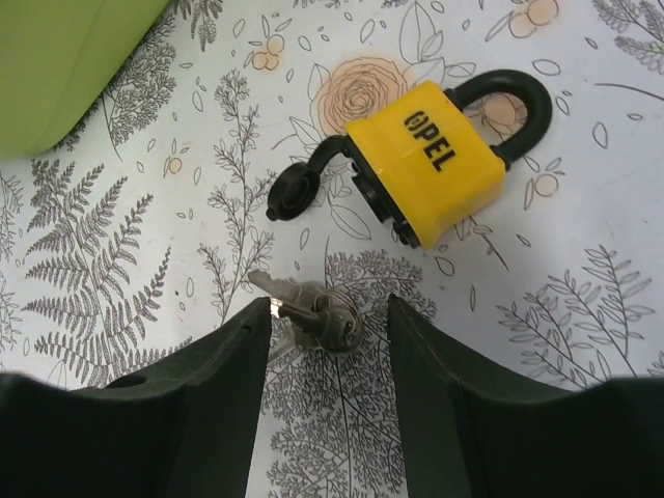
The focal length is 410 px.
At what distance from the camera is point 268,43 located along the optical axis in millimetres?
182

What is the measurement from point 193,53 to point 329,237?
0.116m

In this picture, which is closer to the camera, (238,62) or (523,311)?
(523,311)

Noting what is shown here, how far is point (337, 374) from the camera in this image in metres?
0.158

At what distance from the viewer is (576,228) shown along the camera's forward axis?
136 mm

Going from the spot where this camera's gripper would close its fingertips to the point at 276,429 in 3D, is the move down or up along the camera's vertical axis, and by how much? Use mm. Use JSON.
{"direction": "down", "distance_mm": 52}

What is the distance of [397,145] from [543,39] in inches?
2.78

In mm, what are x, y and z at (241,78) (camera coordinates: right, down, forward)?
(-42, -80, 185)

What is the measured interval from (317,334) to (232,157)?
88 mm

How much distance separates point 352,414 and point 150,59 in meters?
0.194

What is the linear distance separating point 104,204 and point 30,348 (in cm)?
8.8

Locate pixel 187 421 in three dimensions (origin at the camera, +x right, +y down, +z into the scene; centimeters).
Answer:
(-2.3, 2.7, 6.5)

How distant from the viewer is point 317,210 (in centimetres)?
16.7

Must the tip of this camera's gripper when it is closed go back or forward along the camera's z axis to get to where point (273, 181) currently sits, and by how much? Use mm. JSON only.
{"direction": "forward", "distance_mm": 26}

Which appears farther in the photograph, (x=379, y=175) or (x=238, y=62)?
(x=238, y=62)

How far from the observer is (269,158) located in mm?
176

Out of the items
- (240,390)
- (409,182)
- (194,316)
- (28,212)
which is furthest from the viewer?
(28,212)

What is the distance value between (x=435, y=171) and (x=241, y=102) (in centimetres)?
10.3

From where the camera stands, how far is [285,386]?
16.5cm

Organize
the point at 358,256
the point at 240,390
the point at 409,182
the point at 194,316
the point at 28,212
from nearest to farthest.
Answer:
the point at 240,390 → the point at 409,182 → the point at 358,256 → the point at 194,316 → the point at 28,212

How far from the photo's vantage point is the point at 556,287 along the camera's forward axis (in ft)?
0.446

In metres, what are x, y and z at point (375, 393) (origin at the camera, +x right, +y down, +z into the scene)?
(0.016, 0.053, 0.153)

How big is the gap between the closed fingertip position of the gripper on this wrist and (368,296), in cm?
1.7

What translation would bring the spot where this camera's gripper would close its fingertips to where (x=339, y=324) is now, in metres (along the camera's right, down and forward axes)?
(0.004, 0.008, 0.008)

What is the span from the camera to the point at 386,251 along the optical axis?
15.6 centimetres

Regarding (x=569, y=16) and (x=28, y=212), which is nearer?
(x=569, y=16)

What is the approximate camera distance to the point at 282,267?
0.557 feet
